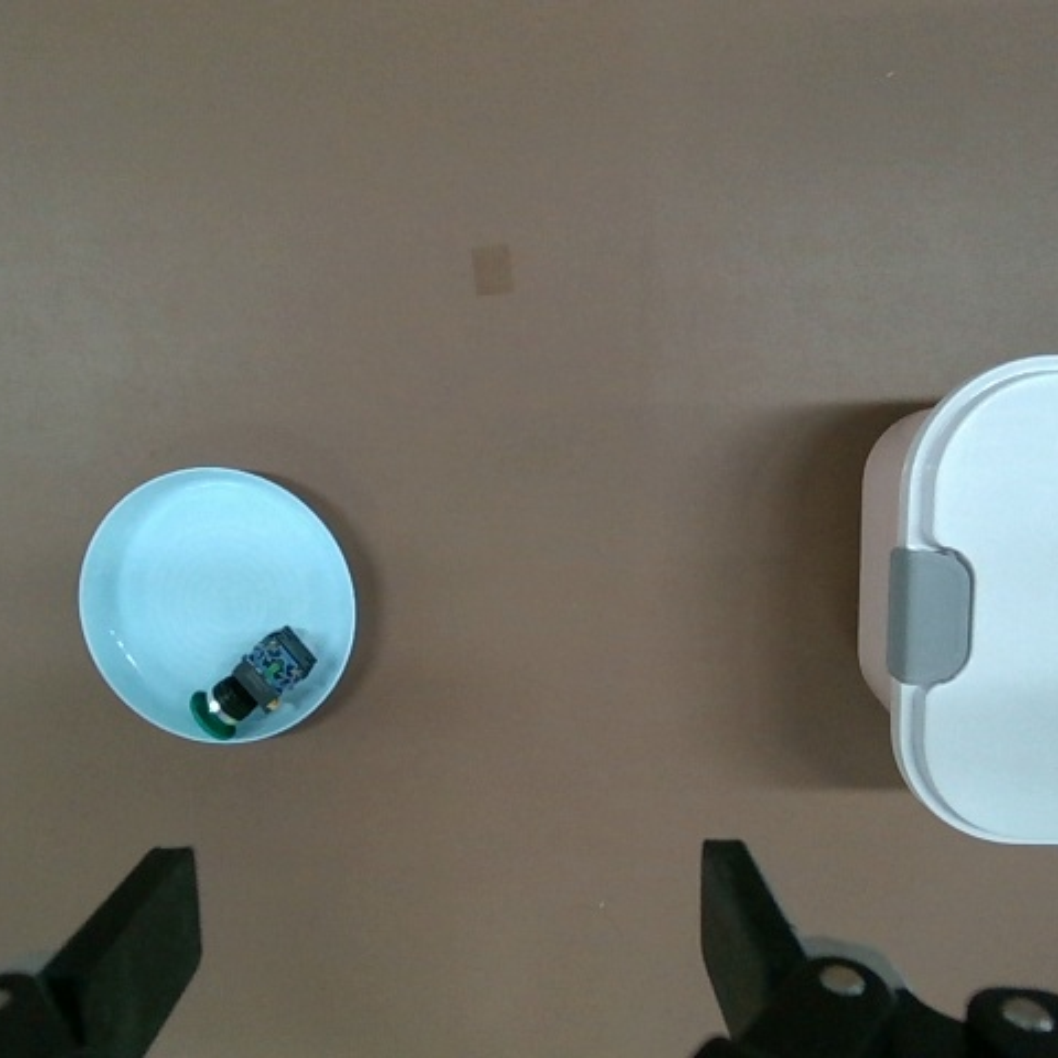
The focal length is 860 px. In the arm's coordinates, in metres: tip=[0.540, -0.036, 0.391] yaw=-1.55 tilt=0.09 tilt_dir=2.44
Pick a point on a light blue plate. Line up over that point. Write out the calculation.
Light blue plate: pixel (210, 560)
Going straight down, the gripper lands at: (528, 540)
Error right in the image ~ -0.212 m
Error up in the image ~ -0.011 m
Image right, in the arm's axes = (cos(yaw), sin(yaw)) = (cos(-1.55), sin(-1.55)) = (0.021, -1.000)
Image up, in the arm's axes = (-sin(yaw), cos(yaw)) = (1.000, 0.021)
Move = error right * image right + error up * image up = -0.212 * (0.021, -1.000) + (-0.011) * (1.000, 0.021) = (-0.015, 0.212) m
Goal = tip + move = (0.540, -0.036) + (-0.015, 0.212) = (0.525, 0.176) m
Length of the move = sqrt((-0.015)**2 + 0.212**2) = 0.213 m
Lined up before the move (within 0.02 m)? 0.213 >= 0.02, so no
